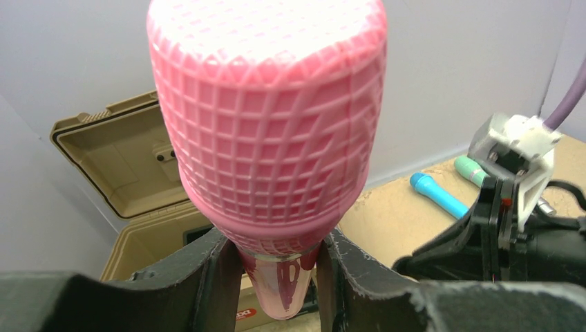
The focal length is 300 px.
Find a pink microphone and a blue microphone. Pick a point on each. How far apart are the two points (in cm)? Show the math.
Pink microphone: pixel (269, 66), depth: about 4.7 cm
Blue microphone: pixel (423, 185), depth: about 70.9 cm
Gap across the image: about 31.2 cm
Depth gap = 70.9 - 4.7 = 66.2 cm
Total distance = sqrt(gap across the image^2 + depth gap^2) = sqrt(31.2^2 + 66.2^2) = 73.2 cm
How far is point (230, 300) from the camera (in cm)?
11.0
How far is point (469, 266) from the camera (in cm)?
24.0
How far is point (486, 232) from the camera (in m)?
0.217
